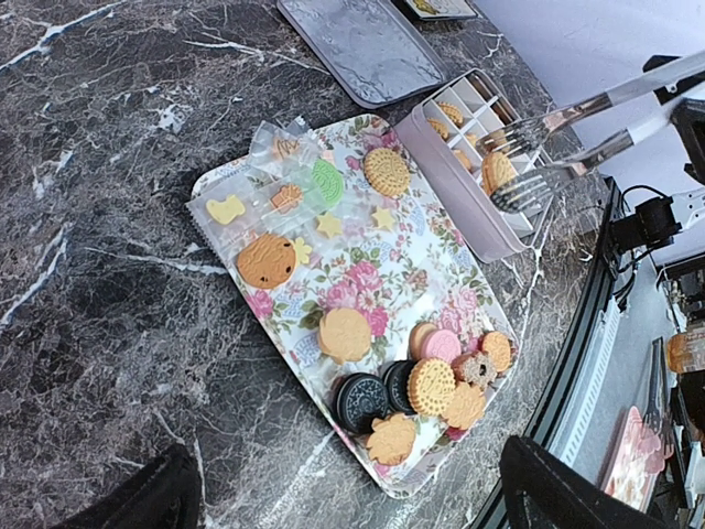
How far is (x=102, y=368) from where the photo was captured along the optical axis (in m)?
0.203

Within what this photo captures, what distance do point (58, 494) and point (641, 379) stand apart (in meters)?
0.861

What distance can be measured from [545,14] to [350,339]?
2.536 ft

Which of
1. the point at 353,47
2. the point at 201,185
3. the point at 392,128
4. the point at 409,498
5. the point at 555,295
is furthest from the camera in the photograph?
the point at 555,295

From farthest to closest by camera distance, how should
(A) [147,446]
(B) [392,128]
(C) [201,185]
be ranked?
(B) [392,128]
(C) [201,185]
(A) [147,446]

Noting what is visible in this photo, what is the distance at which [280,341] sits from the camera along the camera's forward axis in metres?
0.257

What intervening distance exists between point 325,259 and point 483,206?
0.537 feet

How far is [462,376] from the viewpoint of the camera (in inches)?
12.13

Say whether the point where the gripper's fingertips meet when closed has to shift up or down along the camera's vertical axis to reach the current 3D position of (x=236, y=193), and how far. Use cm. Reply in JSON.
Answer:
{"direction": "up", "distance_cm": 10.5}

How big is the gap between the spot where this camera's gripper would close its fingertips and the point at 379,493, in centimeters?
21.9

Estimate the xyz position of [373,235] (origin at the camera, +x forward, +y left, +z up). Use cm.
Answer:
(32.6, -2.7, 2.7)

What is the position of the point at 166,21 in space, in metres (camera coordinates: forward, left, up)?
(0.286, 0.171, 0.237)

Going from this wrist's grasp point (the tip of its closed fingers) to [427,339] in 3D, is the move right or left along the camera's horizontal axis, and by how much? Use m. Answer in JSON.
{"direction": "right", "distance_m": 0.069}

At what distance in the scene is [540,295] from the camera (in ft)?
1.421

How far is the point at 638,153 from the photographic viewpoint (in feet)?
2.101

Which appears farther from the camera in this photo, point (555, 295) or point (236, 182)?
point (555, 295)

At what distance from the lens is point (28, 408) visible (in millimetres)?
170

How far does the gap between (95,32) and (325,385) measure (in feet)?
1.211

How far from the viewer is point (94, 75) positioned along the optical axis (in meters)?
0.242

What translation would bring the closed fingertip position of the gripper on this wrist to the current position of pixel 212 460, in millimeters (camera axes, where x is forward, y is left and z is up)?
(127, 90, -75)

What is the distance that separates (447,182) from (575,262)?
306 mm

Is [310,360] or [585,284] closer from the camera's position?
[310,360]

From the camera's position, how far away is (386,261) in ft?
1.062

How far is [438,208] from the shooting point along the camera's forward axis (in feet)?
1.183

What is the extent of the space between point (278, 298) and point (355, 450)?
0.125m

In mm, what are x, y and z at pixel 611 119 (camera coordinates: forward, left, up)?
(630, -579, 316)

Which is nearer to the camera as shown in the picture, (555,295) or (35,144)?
(35,144)
